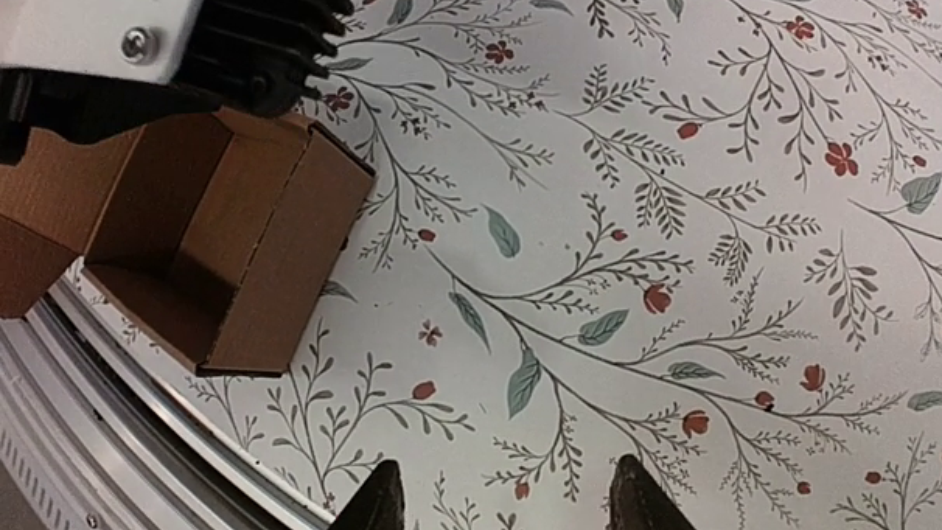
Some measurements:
Question: Distance from the jaw tips to the box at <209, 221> along the approach axis? No need to be exact. Tell me briefly.
Answer: 175 millimeters or so.

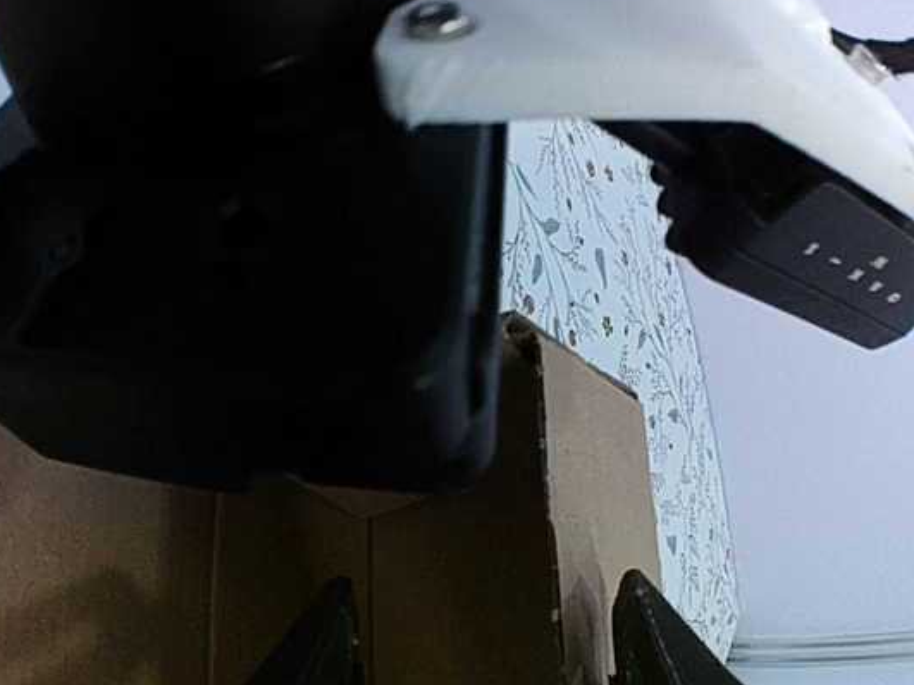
Question: Distance from the jaw tips to the box at <90, 591> along the approach axis? No need to be exact. Tell me briefly.
Answer: 12 millimeters or so.

